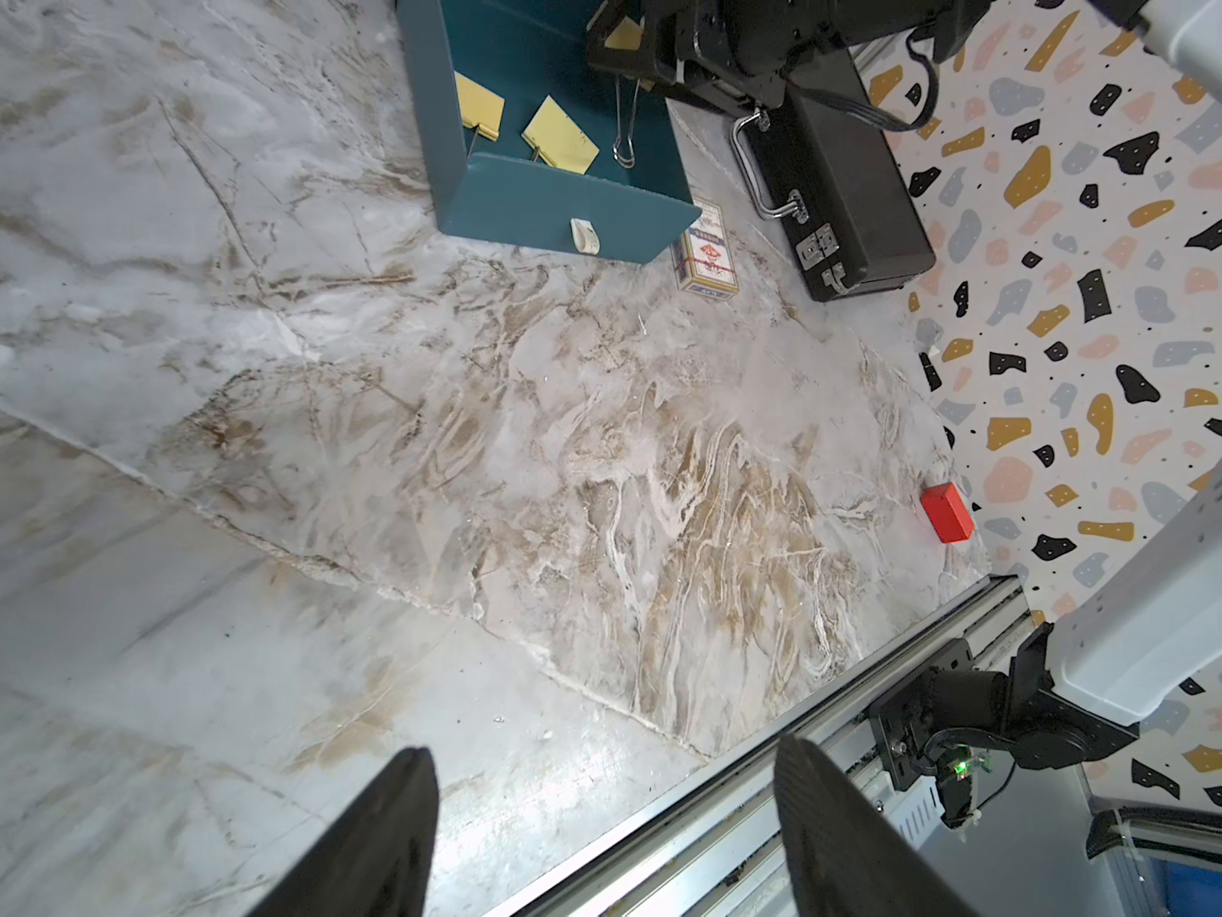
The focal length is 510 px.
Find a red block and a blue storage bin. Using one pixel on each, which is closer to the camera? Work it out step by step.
Red block: at (945, 507), depth ≈ 59.2 cm
Blue storage bin: at (518, 43), depth ≈ 40.8 cm
Depths: 40.8 < 59.2
Closer: blue storage bin
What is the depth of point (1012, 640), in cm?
65.0
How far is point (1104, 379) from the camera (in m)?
0.611
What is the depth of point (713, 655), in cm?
37.4
